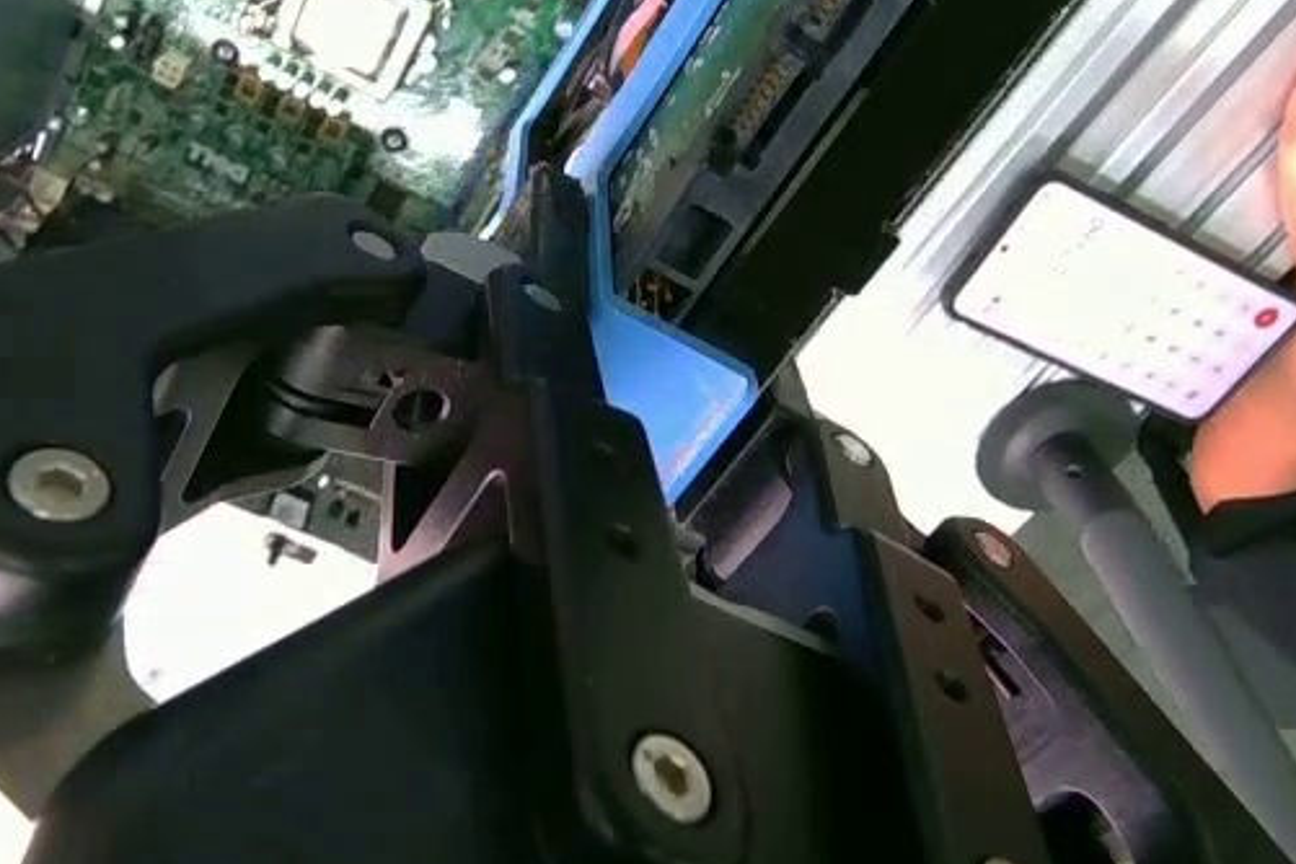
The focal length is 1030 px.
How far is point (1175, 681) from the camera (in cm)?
44.5
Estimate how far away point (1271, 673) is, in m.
0.620
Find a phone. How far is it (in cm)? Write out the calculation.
Location: (1080, 280)
Edge pixels: (1090, 375), (1163, 229)
Size in the image = √((1163 − 1090)² + (375 − 229)²) = 163 px
True size ≈ 7.7 cm
Distance = focal length × true size / size in the image = 1030 × 7.7 / 163 = 48.7 cm
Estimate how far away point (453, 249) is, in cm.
13.0
